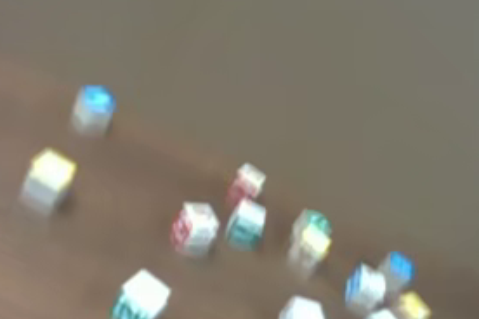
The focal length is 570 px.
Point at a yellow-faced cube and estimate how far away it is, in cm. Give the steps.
Pixel: (52, 169)
Edge pixels: (37, 206), (59, 154)
Size in the image = sqrt((59 - 37)^2 + (206 - 154)^2) = 56 px
Real size ≈ 4.9 cm
Depth = focal length * real size / size in the image = 570 * 4.9 / 56 = 49.9 cm
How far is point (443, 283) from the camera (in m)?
0.73
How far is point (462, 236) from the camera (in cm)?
77.2
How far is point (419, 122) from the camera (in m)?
0.68
